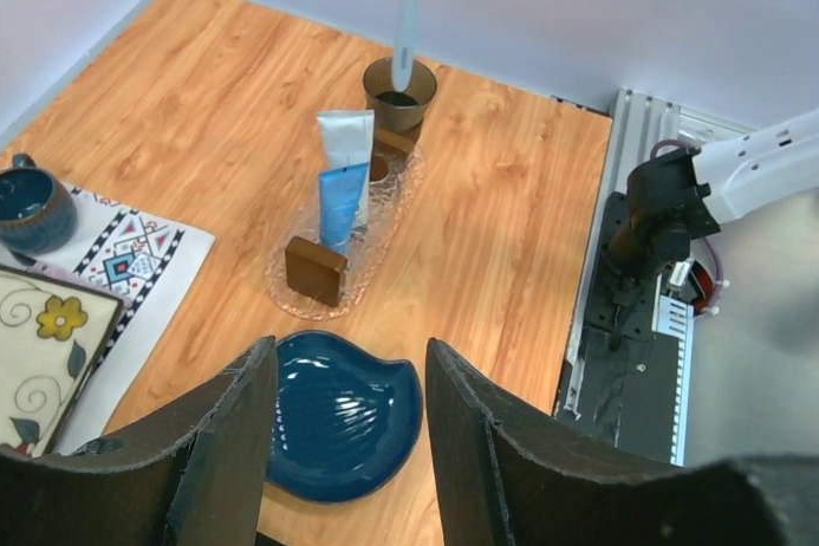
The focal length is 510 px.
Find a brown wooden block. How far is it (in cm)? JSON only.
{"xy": [316, 266], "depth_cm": 49.1}
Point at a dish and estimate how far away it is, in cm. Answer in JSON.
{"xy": [348, 422], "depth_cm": 47.0}
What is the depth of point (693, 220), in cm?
47.4
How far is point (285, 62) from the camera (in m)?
0.729
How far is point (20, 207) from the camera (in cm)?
54.0
